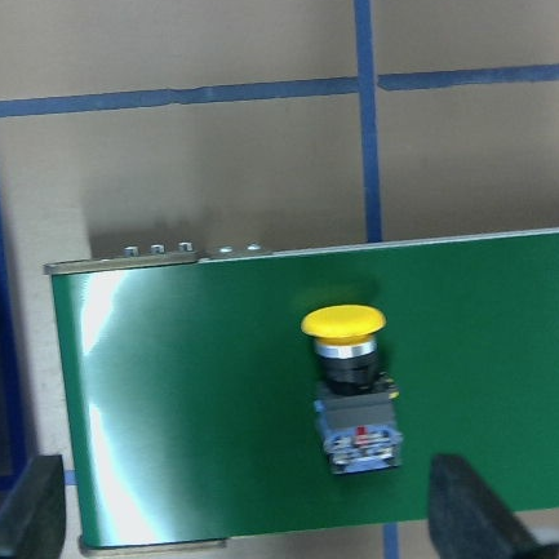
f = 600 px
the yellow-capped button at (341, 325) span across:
21 mm
